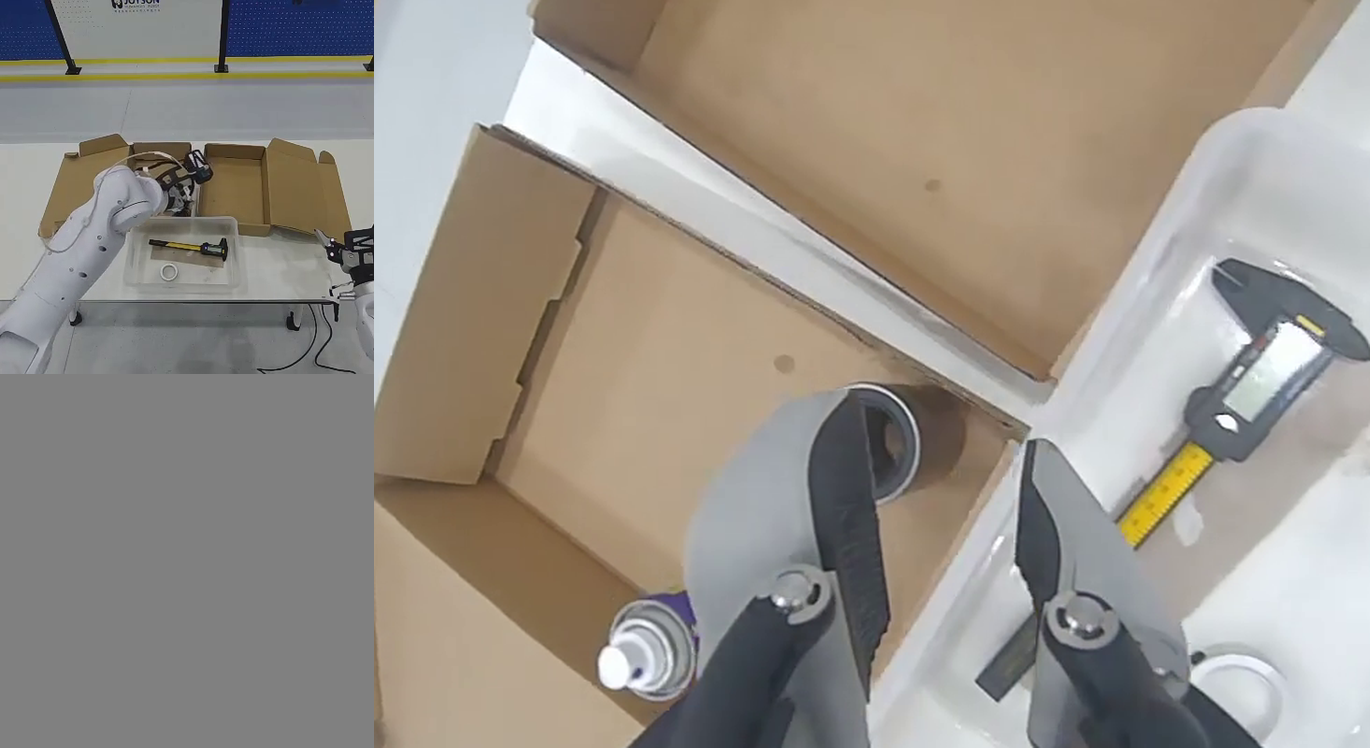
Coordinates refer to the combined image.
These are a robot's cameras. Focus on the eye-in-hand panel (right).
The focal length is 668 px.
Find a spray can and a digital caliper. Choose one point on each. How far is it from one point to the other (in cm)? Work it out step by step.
Spray can: at (649, 645), depth ≈ 26.5 cm
Digital caliper: at (1266, 366), depth ≈ 27.6 cm
Difference across the image ≈ 27.8 cm
Depth difference = 27.6 − 26.5 = 1.1 cm
Distance = √(difference across the image² + depth difference²) = √(27.8² + 1.1²) = 27.8 cm
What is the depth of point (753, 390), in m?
0.362
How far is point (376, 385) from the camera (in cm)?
156.7
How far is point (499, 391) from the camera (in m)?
0.392
